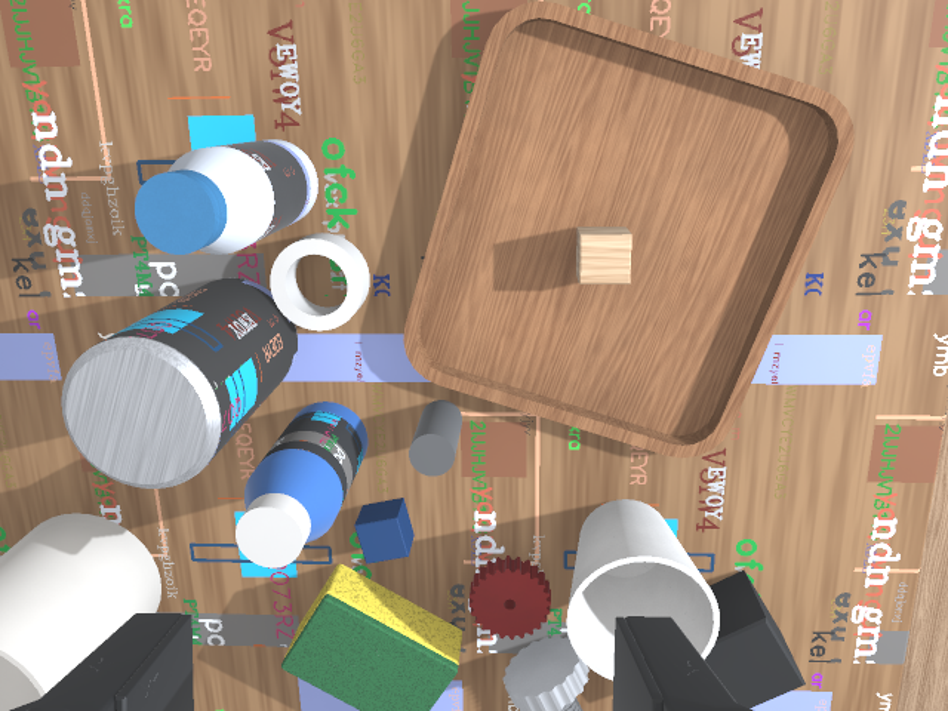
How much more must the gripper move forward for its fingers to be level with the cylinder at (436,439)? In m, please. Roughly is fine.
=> about 0.24 m
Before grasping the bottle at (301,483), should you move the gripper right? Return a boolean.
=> false
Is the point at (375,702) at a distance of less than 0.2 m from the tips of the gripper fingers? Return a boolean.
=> false
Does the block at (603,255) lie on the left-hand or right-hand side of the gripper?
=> right
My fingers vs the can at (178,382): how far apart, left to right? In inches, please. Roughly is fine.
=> left by 4 in
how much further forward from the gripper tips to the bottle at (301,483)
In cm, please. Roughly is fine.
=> about 21 cm
